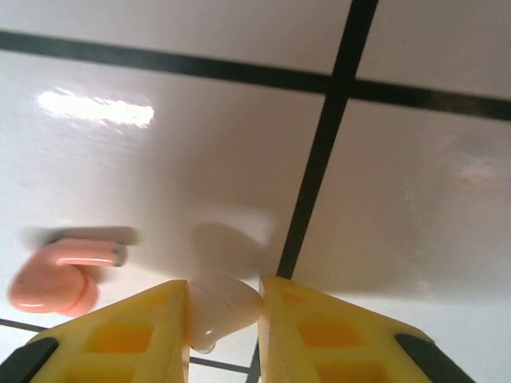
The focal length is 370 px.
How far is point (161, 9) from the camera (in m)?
0.062
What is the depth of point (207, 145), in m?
0.075
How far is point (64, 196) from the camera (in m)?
0.089
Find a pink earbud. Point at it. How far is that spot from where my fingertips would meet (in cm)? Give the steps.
Where the fingertips would meet: at (223, 298), depth ~ 9.3 cm
Pink earbud: at (51, 282), depth ~ 9.2 cm
Ahead = object depth - fingertip depth = 9.2 - 9.3 = -0.1 cm
Right of the fingertips ~ -4.3 cm
Down from the fingertips ~ -0.4 cm
Straight-line distance = sqrt(ahead**2 + right**2 + down**2) = sqrt((-0.1)**2 + (-4.3)**2 + (-0.4)**2) = 4.3 cm
